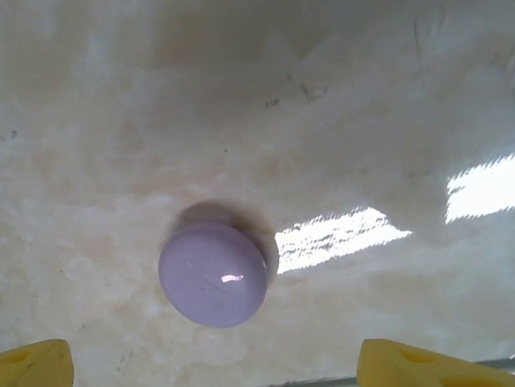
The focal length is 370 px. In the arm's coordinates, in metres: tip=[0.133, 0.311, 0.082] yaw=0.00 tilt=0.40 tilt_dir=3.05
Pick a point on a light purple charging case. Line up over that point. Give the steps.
Light purple charging case: pixel (213, 274)
Where the gripper would land: (283, 235)
Offset right in the image ~ -0.024 m
Offset up in the image ~ -0.014 m
Image right, in the arm's axes = (cos(yaw), sin(yaw)) = (cos(0.00), sin(0.00)) = (1.000, 0.000)
Image up, in the arm's axes = (-sin(yaw), cos(yaw)) = (0.000, 1.000)
Move = offset right * image right + offset up * image up = -0.024 * (1.000, 0.000) + (-0.014) * (0.000, 1.000) = (-0.024, -0.014) m
Goal = tip + move = (0.133, 0.311) + (-0.024, -0.014) = (0.109, 0.297) m
Distance to move = sqrt((-0.024)**2 + (-0.014)**2) = 0.028 m
Lined up to begin with (within 0.02 m)? 0.028 >= 0.02, so no
